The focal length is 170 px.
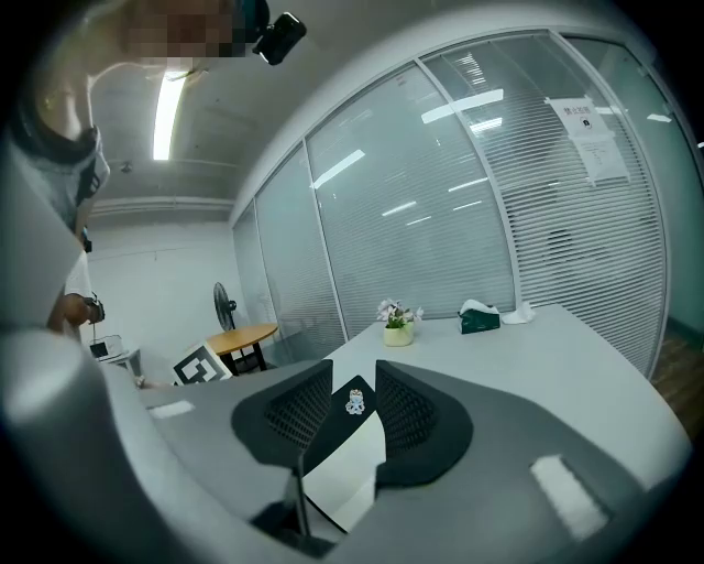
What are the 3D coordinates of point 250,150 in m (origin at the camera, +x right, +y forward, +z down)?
(-1.521, 1.817, -1.853)

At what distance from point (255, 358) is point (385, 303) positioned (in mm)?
2652

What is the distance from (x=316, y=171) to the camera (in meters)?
1.163

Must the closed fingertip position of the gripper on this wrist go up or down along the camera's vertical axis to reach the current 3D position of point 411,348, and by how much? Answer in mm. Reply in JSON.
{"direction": "down", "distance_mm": 216}

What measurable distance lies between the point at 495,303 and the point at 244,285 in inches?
117.02

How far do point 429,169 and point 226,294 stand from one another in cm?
285.1

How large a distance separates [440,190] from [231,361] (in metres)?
2.222

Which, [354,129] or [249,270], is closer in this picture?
[354,129]

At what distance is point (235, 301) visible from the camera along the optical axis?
2.402 metres

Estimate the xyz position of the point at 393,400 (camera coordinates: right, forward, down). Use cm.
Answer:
(2.2, 8.1, 7.0)

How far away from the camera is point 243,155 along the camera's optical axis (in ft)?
6.581

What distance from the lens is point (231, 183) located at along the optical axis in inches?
91.52

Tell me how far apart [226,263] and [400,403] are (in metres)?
3.198

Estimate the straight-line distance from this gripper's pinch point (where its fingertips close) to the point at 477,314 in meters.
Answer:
0.650

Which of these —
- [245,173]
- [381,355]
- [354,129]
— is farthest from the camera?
[245,173]

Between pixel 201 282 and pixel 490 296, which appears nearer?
pixel 490 296

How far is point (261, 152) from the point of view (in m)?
1.643

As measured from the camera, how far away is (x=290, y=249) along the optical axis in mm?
1465

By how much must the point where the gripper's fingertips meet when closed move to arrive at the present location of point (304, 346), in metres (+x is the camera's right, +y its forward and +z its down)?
(-0.520, 1.499, 0.653)

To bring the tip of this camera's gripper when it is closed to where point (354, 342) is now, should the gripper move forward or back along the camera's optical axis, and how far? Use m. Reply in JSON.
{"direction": "forward", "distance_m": 0.683}

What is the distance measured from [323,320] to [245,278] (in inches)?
68.69

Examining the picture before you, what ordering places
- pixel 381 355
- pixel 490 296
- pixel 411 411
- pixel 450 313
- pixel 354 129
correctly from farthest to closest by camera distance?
pixel 354 129, pixel 450 313, pixel 490 296, pixel 381 355, pixel 411 411

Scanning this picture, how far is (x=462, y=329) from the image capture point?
0.566 metres

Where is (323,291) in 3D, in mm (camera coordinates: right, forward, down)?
(-244, 1282, 104)

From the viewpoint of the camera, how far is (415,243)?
2.752ft

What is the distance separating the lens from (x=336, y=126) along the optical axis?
99.2cm

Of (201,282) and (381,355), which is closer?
(381,355)
